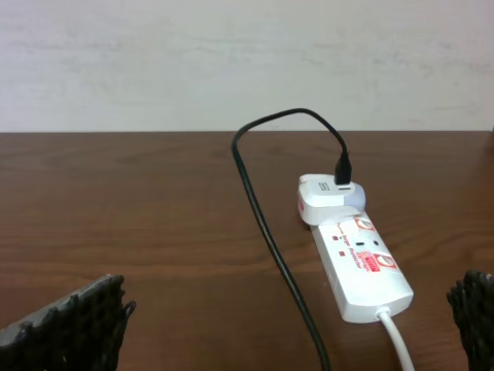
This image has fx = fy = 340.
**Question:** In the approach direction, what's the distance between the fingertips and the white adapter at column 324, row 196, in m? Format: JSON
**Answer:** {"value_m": 0.235}

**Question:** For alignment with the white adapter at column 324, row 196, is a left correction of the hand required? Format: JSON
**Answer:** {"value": false}

